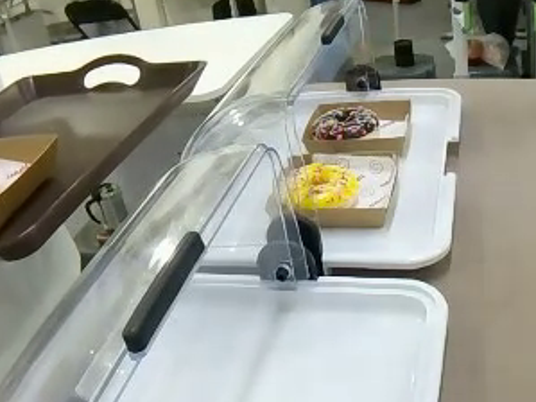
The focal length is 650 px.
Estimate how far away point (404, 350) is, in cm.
55.8
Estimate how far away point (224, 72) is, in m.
1.282
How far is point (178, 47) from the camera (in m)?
1.501
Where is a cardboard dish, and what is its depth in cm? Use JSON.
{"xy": [388, 140], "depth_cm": 83.4}
